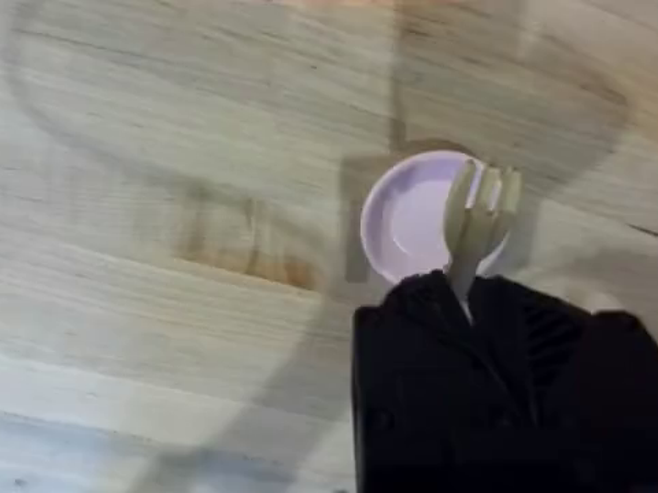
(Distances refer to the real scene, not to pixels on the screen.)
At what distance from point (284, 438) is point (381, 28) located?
0.849ft

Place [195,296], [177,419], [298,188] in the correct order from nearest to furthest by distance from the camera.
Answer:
1. [298,188]
2. [195,296]
3. [177,419]

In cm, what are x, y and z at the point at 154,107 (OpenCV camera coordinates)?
(-8.3, -6.7, 24.3)

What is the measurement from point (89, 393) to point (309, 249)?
6.61 inches

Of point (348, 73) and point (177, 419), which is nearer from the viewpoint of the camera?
point (348, 73)

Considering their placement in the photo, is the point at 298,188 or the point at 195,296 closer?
the point at 298,188

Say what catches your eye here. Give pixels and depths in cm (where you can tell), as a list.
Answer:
- fork [477, 221]
- pink plate [407, 221]: 26.6 cm

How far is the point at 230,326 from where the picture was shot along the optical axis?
0.296 metres

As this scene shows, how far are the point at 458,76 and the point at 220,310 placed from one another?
181 mm

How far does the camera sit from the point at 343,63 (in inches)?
9.30

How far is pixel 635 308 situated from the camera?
0.300m

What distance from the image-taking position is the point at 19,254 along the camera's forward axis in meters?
0.273

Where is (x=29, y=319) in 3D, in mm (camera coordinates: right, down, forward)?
(-170, 42, 290)

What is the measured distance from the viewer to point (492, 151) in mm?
256

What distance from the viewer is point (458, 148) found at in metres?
0.254

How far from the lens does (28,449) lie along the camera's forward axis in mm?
331

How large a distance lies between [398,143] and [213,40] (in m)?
0.100

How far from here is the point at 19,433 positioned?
0.325 meters
